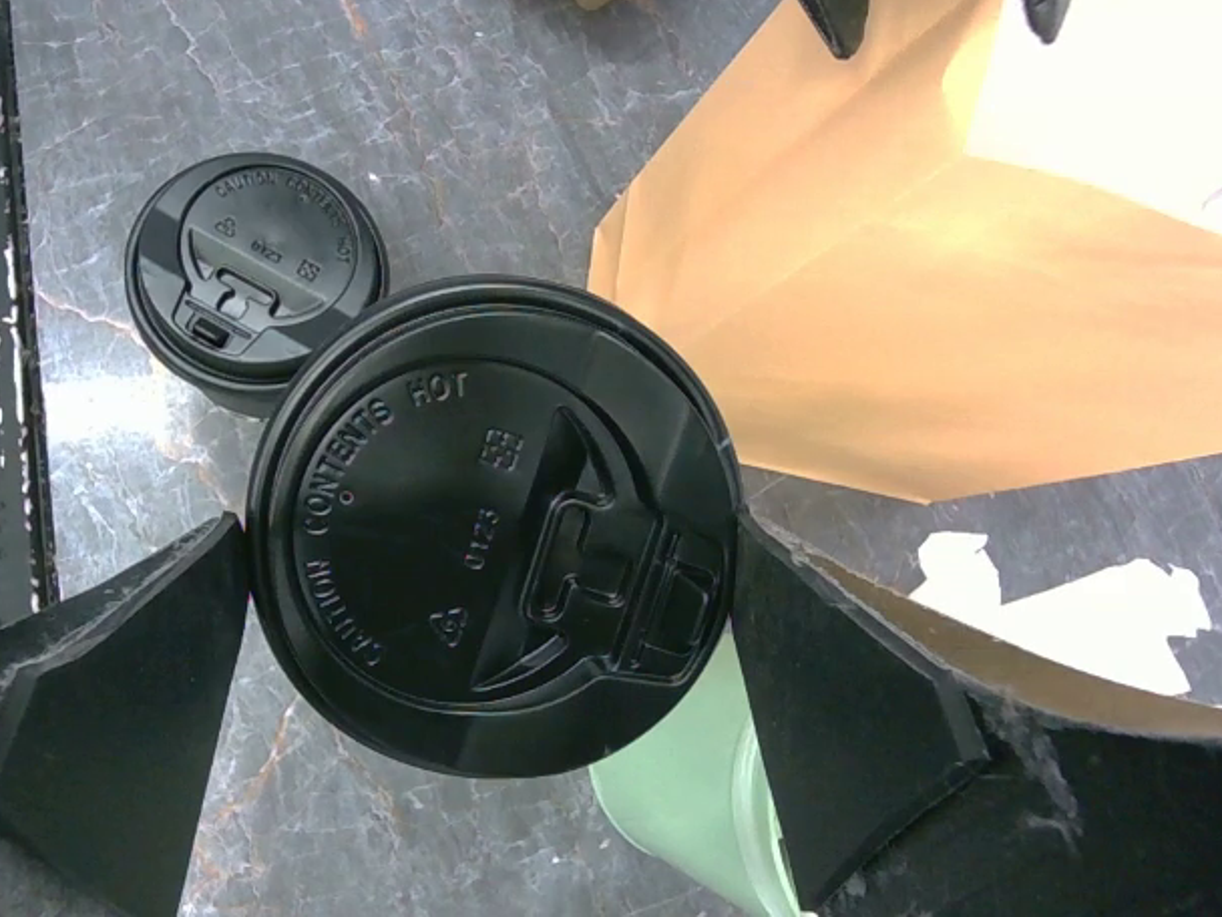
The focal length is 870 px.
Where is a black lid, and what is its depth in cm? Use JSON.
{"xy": [491, 505], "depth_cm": 14.4}
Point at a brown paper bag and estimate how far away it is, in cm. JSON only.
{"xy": [947, 282], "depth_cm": 23.3}
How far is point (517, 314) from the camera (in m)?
0.141
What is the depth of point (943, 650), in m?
0.088
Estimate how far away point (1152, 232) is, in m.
0.195
